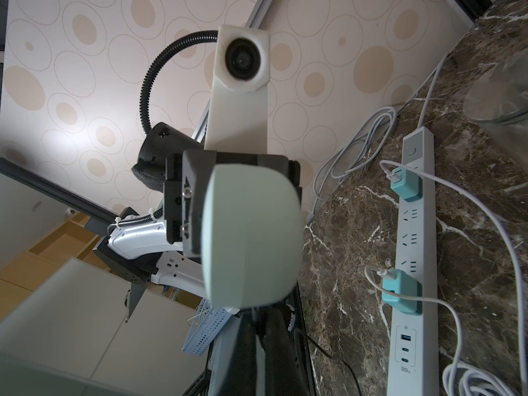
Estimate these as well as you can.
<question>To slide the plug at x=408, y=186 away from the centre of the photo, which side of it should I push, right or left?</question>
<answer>left</answer>
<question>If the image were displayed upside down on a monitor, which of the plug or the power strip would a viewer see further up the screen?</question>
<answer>the power strip</answer>
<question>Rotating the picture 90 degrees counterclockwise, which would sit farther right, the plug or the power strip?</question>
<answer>the power strip</answer>
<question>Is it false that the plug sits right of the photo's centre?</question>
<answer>no</answer>
